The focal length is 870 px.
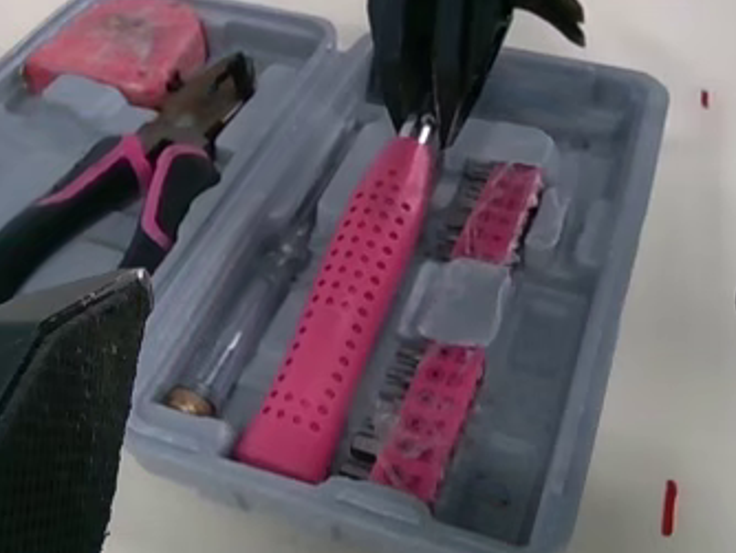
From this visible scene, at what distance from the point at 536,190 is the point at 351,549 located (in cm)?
12.9

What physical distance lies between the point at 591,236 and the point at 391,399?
8.8cm

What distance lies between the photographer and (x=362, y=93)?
1.053 feet

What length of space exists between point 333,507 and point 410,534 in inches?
0.74

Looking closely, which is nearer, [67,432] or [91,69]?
[67,432]

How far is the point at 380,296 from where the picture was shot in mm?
246

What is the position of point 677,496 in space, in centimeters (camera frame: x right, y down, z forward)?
(7.9, 5.6, 22.5)

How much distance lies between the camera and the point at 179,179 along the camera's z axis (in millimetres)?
283

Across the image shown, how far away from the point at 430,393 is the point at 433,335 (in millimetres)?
19

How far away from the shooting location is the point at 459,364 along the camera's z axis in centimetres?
23.6

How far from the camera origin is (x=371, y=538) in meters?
0.21

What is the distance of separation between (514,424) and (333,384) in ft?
0.16

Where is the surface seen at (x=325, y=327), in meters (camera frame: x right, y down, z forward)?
(-0.012, 0.013, 0.237)

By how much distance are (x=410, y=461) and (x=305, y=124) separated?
0.14m

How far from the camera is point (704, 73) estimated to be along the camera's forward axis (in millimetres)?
353

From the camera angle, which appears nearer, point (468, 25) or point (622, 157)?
point (468, 25)

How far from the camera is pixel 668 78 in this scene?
13.84 inches

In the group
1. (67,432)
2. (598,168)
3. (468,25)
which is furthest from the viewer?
(598,168)

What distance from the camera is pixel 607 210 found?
11.05 inches

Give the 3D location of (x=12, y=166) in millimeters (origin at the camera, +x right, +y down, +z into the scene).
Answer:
(-123, -38, 298)

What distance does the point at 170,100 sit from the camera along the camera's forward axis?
0.32 meters

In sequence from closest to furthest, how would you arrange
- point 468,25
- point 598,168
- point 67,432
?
point 67,432
point 468,25
point 598,168

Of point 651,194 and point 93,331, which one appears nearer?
point 93,331
